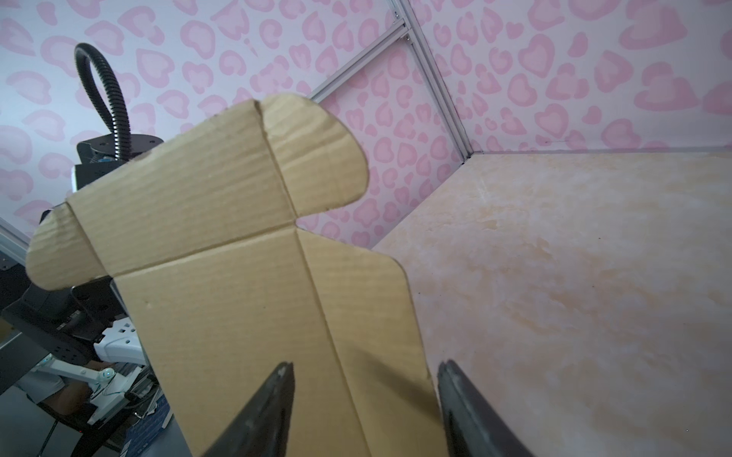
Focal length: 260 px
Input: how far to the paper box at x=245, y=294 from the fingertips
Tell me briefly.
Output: The fingertips are 69 millimeters from the paper box.
